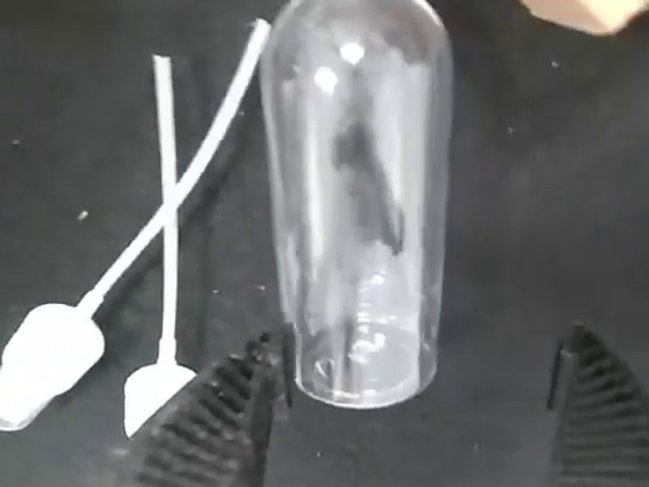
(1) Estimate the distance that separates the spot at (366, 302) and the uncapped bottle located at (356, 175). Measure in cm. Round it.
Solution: around 3 centimetres
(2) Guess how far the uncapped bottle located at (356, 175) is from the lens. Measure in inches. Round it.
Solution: around 5 inches
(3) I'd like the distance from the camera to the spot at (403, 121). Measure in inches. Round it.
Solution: around 5 inches
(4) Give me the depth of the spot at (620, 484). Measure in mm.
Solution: around 79 millimetres
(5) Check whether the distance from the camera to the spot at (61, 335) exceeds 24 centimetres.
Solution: nope
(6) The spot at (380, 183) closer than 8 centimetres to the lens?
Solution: nope
